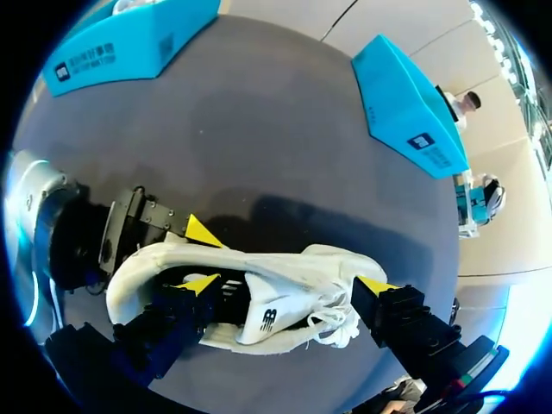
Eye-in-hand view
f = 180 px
The vector from the sneaker located at [276, 303] to the surface at [383, 321] has a length of 6 centimetres.
Taking the sneaker located at [276, 303] as the reference, the surface at [328, 152] is farther away by 16 centimetres.
In the depth comparison of the surface at [383, 321] and the surface at [373, 135], the closer one is the surface at [383, 321].
From the lens, the surface at [291, 258] is about 13 centimetres away.
The camera is separated from the surface at [343, 264] by 16 centimetres.
